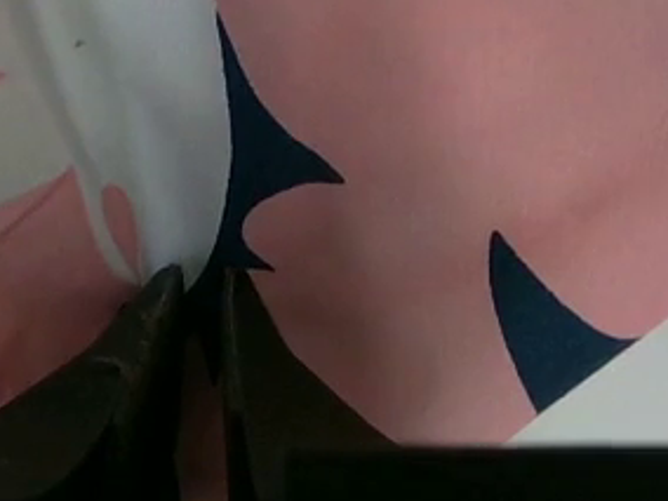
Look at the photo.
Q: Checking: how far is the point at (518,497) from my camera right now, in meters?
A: 0.03
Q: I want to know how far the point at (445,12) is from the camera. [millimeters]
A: 140
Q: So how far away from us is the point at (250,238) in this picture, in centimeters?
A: 15
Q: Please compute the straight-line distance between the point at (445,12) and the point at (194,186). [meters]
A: 0.05
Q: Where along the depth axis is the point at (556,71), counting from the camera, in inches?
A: 6
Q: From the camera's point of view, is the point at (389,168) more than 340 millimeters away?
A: Nope.
